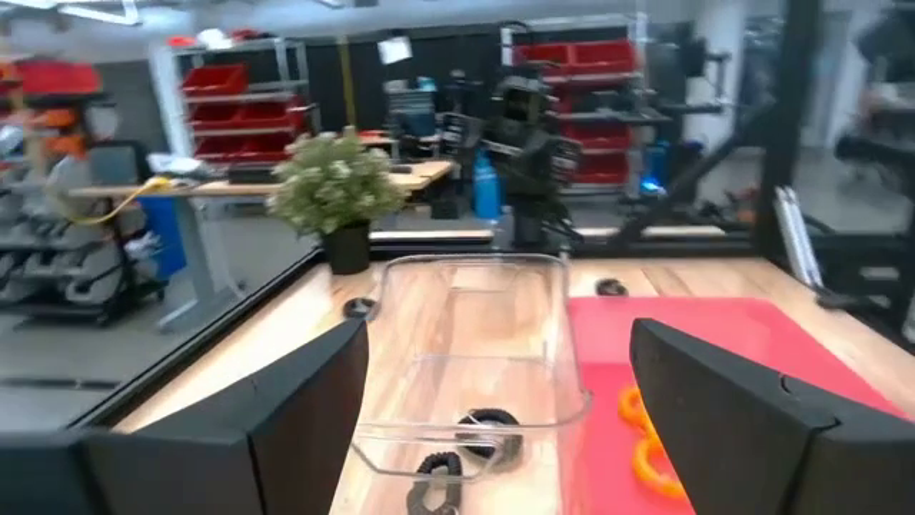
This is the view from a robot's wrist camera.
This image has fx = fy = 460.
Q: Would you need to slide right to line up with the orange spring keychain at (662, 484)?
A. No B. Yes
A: B
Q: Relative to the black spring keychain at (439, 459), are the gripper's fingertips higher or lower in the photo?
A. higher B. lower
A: A
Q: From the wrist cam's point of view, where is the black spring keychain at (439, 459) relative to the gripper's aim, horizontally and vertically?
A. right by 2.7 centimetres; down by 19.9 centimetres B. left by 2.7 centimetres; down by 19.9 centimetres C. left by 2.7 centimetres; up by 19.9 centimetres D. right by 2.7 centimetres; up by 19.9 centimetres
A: B
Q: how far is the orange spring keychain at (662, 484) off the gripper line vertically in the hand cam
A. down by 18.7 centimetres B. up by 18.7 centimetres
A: A
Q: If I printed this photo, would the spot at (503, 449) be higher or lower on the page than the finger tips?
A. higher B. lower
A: B
